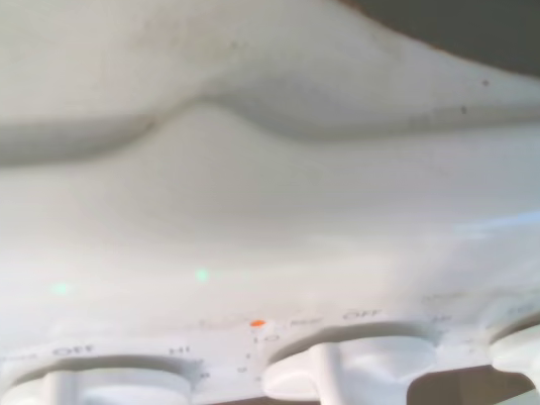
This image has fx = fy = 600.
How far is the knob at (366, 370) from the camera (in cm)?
16.7
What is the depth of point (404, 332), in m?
0.164
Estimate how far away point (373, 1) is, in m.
0.138
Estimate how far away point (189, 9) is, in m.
0.134
